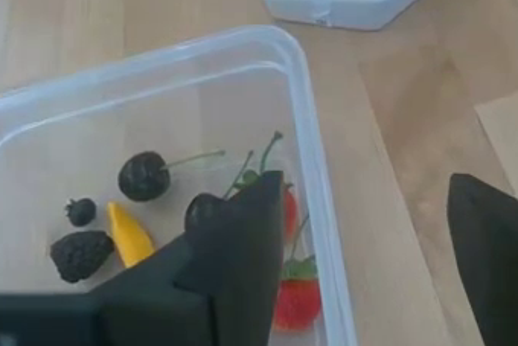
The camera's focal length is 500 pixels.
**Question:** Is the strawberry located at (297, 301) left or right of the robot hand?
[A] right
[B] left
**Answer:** [B]

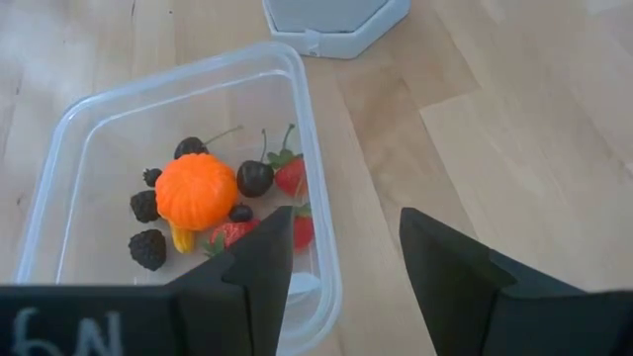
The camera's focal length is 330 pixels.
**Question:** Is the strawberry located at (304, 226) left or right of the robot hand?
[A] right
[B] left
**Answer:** [B]

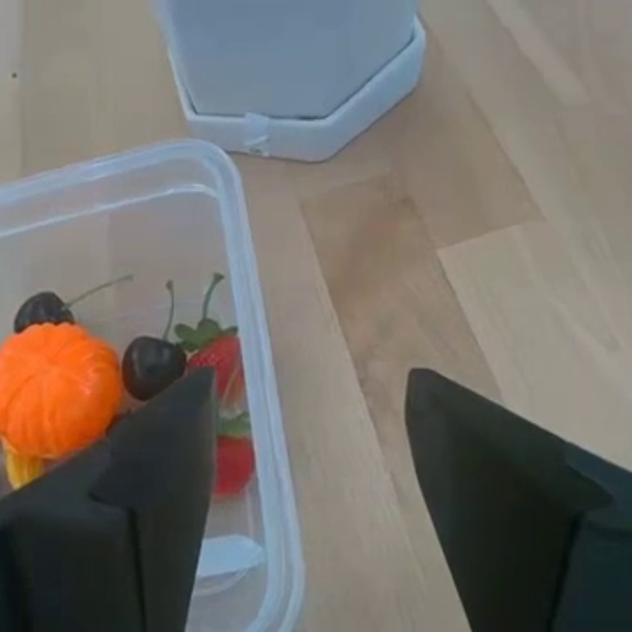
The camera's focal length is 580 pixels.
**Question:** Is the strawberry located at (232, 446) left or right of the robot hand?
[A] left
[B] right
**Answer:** [A]

